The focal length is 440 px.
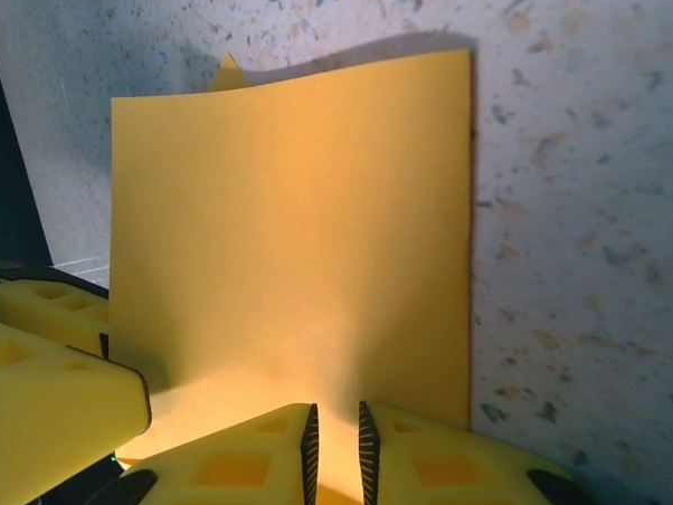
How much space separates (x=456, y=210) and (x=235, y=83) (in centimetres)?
6.8

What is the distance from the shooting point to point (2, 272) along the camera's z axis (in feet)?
0.443

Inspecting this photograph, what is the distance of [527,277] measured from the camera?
2.40 inches

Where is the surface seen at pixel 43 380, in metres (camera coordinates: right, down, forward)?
(-0.060, 0.026, 0.088)

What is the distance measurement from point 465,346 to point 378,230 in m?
0.024

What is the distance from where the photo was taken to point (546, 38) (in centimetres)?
5.2

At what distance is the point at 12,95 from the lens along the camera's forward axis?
17.92 inches

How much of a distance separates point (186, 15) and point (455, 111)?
91 millimetres

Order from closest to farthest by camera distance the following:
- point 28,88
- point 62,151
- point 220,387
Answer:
1. point 220,387
2. point 62,151
3. point 28,88

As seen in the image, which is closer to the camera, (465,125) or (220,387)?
(465,125)

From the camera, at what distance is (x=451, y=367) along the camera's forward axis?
7.4 centimetres

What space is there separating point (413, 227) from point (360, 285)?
0.055 feet

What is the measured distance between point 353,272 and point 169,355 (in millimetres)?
60

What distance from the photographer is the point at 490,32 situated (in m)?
0.057

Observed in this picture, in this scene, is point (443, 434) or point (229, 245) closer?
point (443, 434)

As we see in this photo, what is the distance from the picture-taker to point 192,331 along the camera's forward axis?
111mm

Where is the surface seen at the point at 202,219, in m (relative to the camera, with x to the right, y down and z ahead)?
(-0.033, -0.008, 0.108)

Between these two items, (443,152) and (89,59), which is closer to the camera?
(443,152)

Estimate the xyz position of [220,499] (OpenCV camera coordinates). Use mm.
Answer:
(-15, 32, 56)

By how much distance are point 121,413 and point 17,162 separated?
23.21 inches

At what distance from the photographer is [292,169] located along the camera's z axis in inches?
3.48

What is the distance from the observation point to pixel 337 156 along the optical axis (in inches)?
3.13

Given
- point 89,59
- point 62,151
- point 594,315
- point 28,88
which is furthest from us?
point 28,88
